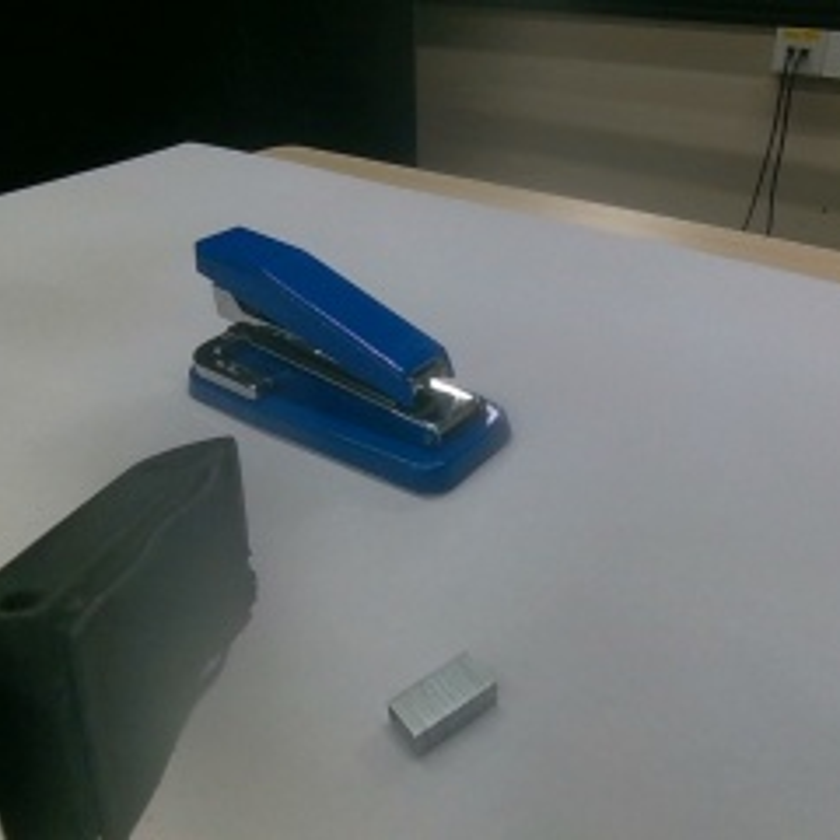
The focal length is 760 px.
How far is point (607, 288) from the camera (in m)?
0.39
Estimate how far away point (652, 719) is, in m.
0.18
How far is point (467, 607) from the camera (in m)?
0.21
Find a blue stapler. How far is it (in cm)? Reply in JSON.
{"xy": [320, 369], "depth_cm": 27.9}
